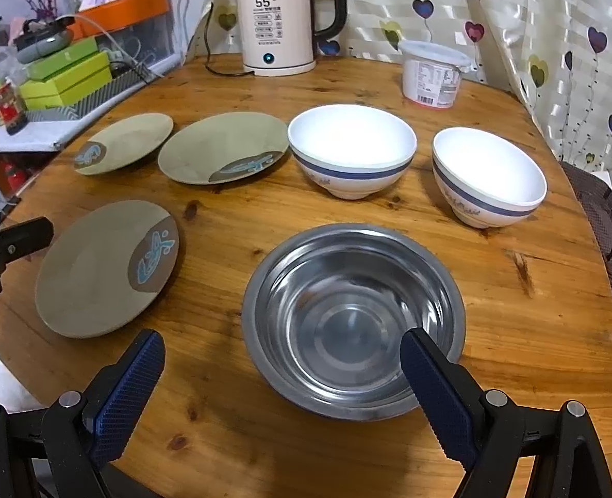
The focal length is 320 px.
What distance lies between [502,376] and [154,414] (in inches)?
9.22

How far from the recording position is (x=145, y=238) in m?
0.256

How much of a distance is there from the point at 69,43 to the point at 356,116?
27.10 inches

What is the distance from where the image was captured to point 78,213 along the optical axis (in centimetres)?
29.1

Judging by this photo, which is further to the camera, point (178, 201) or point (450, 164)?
point (178, 201)

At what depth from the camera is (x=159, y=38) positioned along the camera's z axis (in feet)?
2.164

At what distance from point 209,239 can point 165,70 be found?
67.3 centimetres

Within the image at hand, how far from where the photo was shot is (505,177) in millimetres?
262

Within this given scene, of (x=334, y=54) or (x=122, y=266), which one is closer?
(x=122, y=266)

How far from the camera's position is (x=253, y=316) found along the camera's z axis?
17.2 centimetres

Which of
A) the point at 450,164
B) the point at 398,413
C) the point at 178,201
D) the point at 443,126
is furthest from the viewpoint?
the point at 443,126

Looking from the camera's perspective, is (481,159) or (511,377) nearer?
(511,377)

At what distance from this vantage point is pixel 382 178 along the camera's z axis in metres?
0.238

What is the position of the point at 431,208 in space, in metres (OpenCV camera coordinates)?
(0.120, -0.037, 0.284)

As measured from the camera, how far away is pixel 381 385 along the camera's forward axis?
0.583 ft

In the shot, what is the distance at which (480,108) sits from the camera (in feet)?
1.491

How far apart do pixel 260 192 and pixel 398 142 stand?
140 mm

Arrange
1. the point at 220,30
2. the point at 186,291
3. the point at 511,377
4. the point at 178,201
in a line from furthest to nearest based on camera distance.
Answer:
the point at 220,30 → the point at 178,201 → the point at 186,291 → the point at 511,377

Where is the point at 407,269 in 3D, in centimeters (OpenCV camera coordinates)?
(6.8, 1.4, 20.6)

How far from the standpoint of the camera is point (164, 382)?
0.181 metres

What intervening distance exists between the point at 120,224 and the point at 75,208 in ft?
0.327

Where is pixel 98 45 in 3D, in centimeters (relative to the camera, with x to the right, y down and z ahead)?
(-47.2, -47.8, 50.6)

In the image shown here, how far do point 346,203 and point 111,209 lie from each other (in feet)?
0.763
